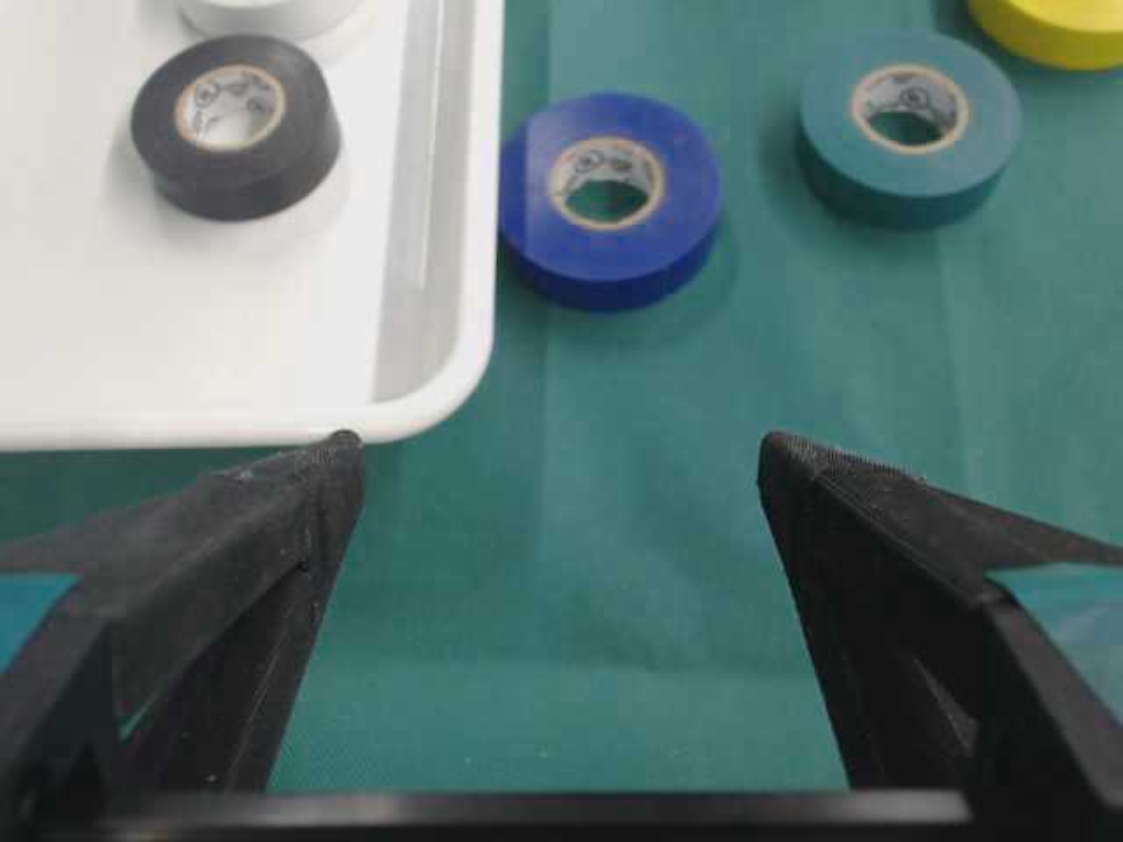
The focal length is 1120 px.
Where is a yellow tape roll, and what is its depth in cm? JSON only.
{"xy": [1062, 34], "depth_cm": 37.7}
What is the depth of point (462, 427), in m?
0.340
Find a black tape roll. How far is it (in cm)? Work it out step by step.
Location: (236, 127)
Edges: (143, 159), (329, 97)
Size in pixels = √((329 − 143)² + (159 − 97)²) = 196 px
True size ≈ 6.4 cm
Depth = focal length × true size ÷ size in pixels = 1120 × 6.4 ÷ 196 = 36.6 cm
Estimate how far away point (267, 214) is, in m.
0.377
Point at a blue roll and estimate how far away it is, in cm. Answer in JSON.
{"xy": [590, 264], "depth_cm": 34.3}
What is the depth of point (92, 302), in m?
0.366
